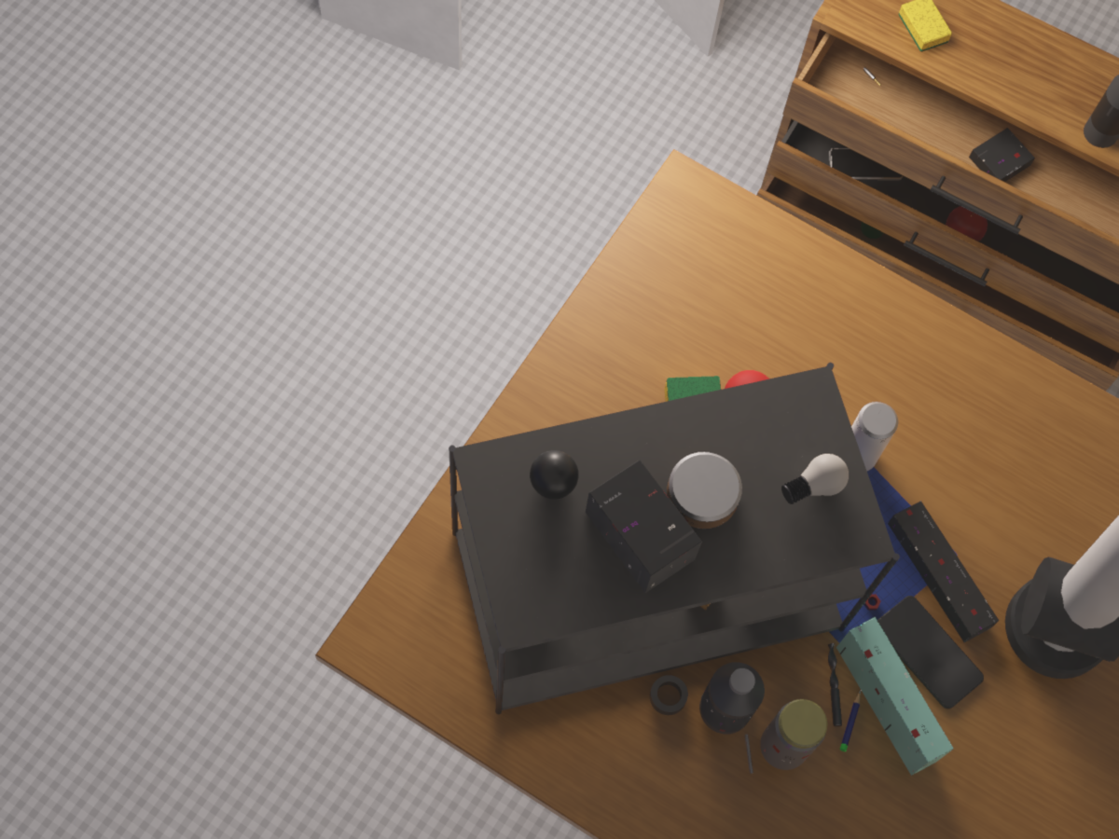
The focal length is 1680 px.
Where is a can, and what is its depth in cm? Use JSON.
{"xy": [705, 489], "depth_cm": 193.8}
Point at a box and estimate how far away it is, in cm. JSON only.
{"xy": [893, 696], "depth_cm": 212.5}
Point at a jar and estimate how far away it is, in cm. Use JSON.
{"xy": [794, 734], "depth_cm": 204.5}
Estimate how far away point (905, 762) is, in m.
2.173
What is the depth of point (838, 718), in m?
2.190
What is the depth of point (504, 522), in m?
1.949
